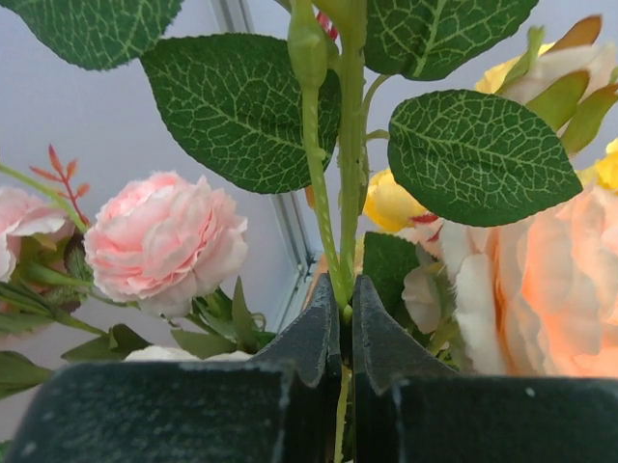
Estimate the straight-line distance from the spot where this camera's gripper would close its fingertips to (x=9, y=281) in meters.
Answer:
0.16

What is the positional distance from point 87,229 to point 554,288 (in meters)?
0.21

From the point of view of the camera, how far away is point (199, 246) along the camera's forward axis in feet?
0.67

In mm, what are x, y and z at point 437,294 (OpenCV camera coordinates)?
(46, 23, 145)

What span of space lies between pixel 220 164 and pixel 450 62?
55 millimetres

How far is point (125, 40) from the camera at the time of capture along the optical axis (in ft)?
0.26

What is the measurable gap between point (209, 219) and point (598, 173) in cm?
17.5

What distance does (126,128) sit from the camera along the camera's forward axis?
38.2cm

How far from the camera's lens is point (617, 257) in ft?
0.30

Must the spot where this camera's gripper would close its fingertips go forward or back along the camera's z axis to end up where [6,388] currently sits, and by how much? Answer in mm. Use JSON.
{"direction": "forward", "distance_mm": 43}

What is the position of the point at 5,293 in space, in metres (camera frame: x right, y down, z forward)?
(-0.132, 0.027, 0.196)

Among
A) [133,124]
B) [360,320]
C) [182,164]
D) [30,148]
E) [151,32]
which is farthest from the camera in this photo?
[182,164]

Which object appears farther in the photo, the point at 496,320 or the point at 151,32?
the point at 496,320

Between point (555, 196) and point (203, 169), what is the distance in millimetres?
448

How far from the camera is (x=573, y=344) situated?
90mm

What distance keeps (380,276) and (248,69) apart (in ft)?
0.32

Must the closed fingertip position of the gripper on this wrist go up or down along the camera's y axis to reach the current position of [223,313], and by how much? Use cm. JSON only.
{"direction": "down", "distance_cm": 2.7}

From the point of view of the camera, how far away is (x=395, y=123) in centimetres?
9.2

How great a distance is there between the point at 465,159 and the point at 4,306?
0.21 meters

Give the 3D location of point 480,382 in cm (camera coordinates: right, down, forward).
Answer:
(1.4, 1.2, 3.2)

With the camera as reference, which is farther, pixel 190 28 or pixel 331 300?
pixel 190 28

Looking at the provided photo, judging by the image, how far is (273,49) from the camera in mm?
87

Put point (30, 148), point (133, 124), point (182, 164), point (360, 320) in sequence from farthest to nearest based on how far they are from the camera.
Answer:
1. point (182, 164)
2. point (133, 124)
3. point (30, 148)
4. point (360, 320)

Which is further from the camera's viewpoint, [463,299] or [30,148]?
[30,148]

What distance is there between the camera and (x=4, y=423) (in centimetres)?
28.0

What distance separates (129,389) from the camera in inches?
1.34

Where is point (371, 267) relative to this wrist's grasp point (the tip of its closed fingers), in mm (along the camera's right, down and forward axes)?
(10, -5, 12)
